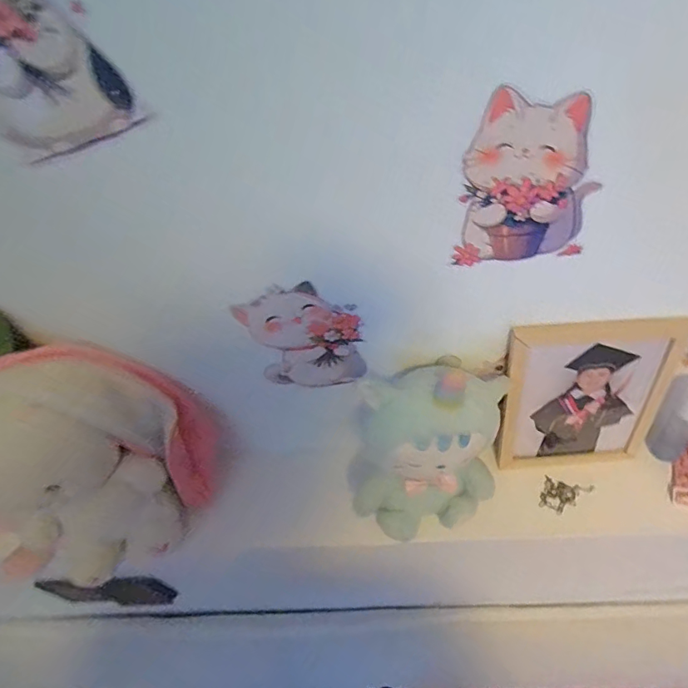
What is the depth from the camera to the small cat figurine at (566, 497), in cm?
59.7
